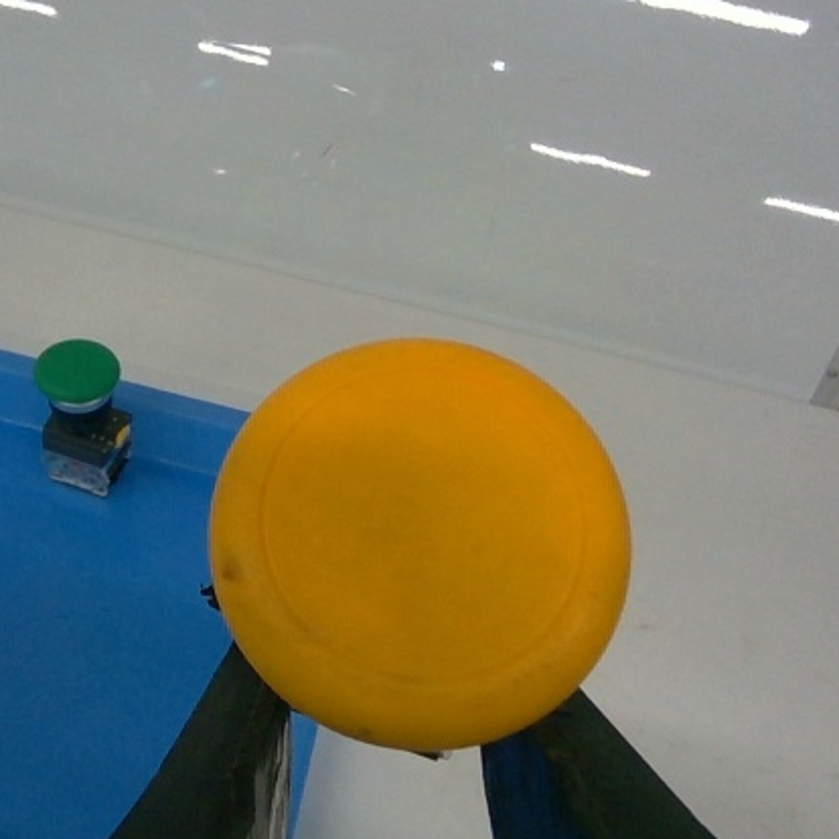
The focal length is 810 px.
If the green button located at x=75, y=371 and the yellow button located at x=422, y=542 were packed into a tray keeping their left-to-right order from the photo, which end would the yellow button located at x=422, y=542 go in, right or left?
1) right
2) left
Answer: 1) right
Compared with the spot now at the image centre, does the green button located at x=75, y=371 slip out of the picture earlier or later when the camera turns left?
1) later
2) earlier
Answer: 1) later
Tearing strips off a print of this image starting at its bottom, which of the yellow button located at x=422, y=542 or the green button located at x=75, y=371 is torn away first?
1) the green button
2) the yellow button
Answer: 2) the yellow button
